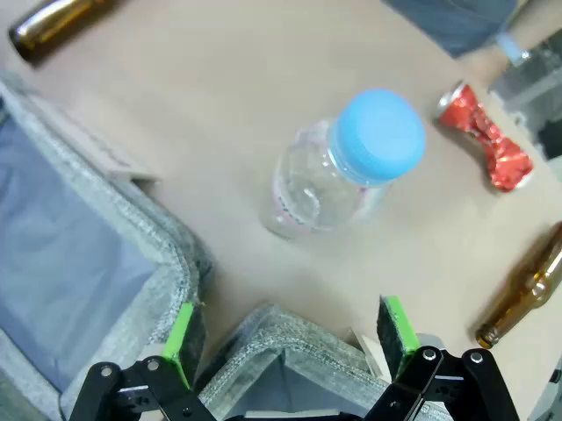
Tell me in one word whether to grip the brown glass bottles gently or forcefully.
Gently
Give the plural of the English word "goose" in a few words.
The plural is "geese".
I wonder if the blue cap at pixel (x=379, y=136) is further away from the camera than the shiny red crushed can at pixel (x=485, y=135). Yes or no?
no
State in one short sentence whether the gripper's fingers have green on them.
Yes, both fingers have green on them.
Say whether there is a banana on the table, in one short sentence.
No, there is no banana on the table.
